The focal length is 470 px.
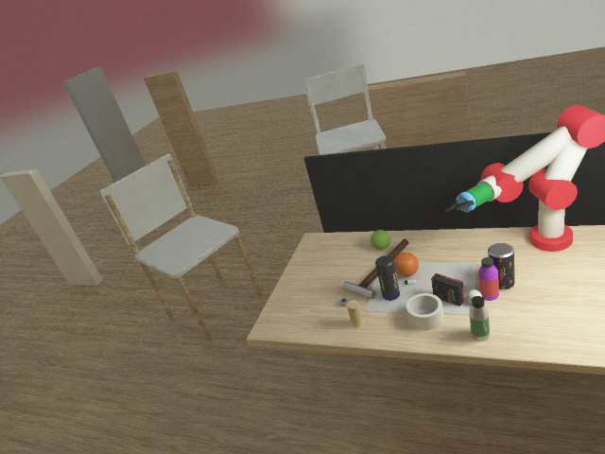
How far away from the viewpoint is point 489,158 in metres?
1.636

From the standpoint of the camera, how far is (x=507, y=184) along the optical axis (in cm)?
137.8

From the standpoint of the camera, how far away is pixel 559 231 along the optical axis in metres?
1.377

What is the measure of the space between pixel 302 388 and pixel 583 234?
4.102 feet

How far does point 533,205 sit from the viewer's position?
5.515ft

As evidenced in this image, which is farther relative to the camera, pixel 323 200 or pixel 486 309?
pixel 323 200

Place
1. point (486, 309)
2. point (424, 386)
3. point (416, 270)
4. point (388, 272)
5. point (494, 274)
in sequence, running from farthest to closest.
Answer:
1. point (424, 386)
2. point (416, 270)
3. point (388, 272)
4. point (494, 274)
5. point (486, 309)

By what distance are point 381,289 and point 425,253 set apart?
9.81 inches

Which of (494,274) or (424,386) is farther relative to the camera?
(424,386)

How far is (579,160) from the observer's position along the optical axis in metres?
1.268

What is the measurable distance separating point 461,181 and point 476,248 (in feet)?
1.071

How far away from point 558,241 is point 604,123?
0.355m

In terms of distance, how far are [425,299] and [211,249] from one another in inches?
51.01

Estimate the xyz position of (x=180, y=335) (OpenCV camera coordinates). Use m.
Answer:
(-0.669, 0.591, 2.542)

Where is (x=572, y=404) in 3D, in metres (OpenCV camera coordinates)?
(0.965, 0.634, 1.664)

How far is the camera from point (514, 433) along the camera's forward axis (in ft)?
5.339

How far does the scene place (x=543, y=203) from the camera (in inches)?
53.20

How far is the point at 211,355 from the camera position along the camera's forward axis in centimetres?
234.8

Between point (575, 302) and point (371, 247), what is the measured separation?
2.133 ft

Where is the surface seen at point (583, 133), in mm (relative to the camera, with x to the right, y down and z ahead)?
(732, -242, 1211)

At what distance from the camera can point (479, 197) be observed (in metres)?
1.357

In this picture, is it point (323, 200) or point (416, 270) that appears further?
point (323, 200)

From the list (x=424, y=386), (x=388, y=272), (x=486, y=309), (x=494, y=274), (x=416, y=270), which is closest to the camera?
(x=486, y=309)
